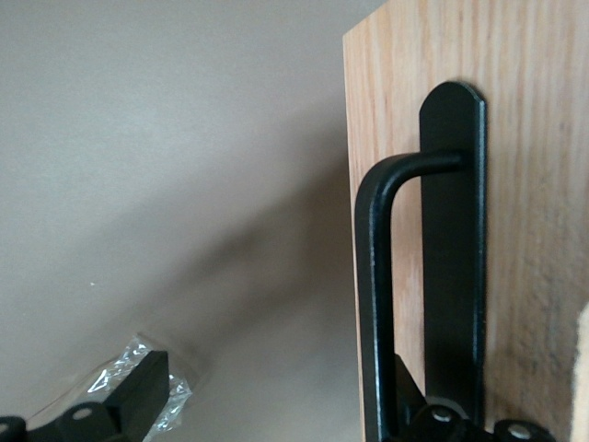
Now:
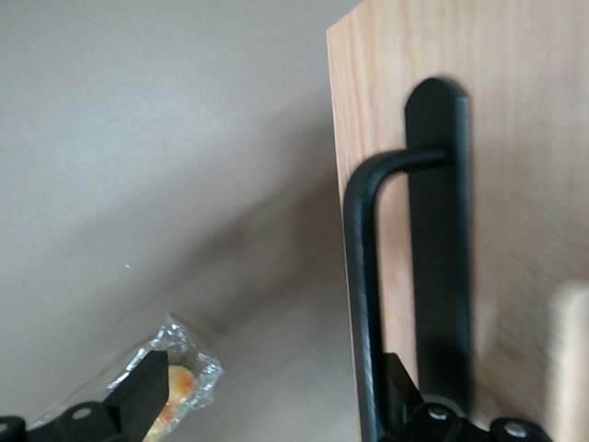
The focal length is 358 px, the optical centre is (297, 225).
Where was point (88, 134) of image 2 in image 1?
[52, 150]
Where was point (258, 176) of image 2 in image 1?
[229, 192]
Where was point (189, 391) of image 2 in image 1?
hidden
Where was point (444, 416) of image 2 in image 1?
on the gripper
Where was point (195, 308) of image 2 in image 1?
[164, 327]
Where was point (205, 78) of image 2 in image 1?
[174, 93]
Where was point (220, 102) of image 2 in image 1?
[189, 117]
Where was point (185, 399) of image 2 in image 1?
hidden
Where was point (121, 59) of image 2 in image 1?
[85, 74]
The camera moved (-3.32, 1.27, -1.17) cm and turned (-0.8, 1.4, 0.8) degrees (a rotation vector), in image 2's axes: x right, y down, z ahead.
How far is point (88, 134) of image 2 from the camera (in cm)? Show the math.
In image 1: (52, 150)
Lens distortion: small
Corrected for the turn = (52, 150) rotated by (0.8, -1.4, -0.8) degrees = (37, 147)
Disparity in x = 37 − 88 = -51 px
Pixels from centre = 37 − 297 = -260 px
Depth = (focal length × move right − pixels from centre × move ahead) / disparity = (358 × (-3.32) − (-260) × (-1.17)) / (-51) = (-1188.56 − 304.2) / (-51) = -1492.76 / (-51) = 29.3 cm
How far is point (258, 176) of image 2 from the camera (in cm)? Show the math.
In image 1: (229, 192)
Lens distortion: small
Corrected for the turn = (229, 192) rotated by (0.8, -1.4, -0.8) degrees = (219, 188)
Disparity in x = 219 − 258 = -39 px
Pixels from centre = 219 − 297 = -78 px
Depth = (focal length × move right − pixels from centre × move ahead) / disparity = (358 × (-3.32) − (-78) × (-1.17)) / (-39) = (-1188.56 − 91.26) / (-39) = -1279.82 / (-39) = 32.8 cm
